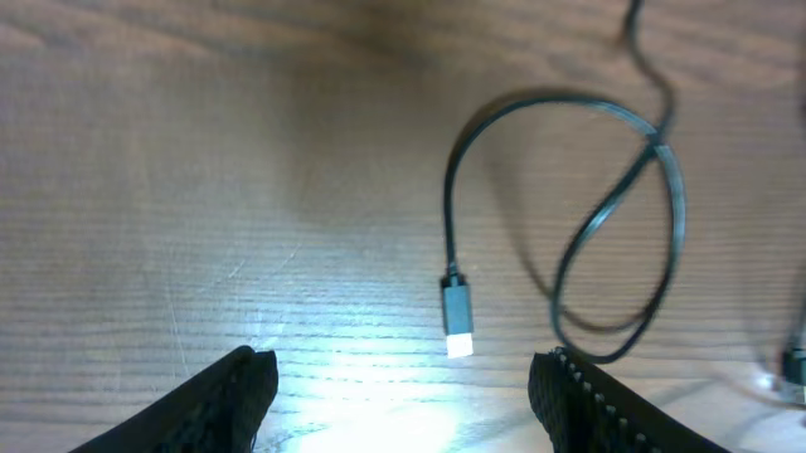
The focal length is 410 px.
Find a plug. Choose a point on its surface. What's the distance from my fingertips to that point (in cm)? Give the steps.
Where the fingertips would meet: at (402, 371), depth ≈ 9.5 cm
Plug: at (457, 313), depth ≈ 22.0 cm
Forward = object depth − fingertip depth = 22.0 − 9.5 = 12.5 cm
Right of the fingertips ≈ 2.9 cm
Down from the fingertips ≈ 1.3 cm
Distance = √(forward² + right² + down²) = √(12.5² + 2.9² + 1.3²) = 12.9 cm
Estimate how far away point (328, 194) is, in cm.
20.6
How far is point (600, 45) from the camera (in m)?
0.224
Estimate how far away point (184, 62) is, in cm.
18.9
